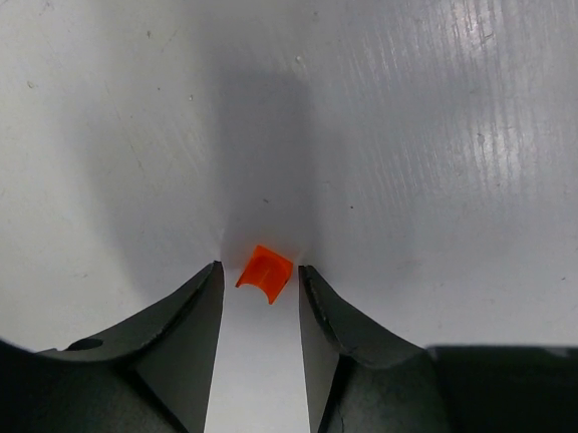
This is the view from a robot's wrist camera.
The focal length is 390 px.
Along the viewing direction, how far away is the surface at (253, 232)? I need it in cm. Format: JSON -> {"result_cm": 14.8}
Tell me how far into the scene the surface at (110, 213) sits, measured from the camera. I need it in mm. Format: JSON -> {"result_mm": 152}
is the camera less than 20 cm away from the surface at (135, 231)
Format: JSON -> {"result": true}
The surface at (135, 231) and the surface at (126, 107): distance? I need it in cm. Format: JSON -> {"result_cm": 4.8}
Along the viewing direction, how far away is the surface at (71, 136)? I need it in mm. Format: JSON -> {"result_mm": 140}
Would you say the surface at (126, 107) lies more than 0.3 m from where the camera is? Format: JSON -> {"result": false}
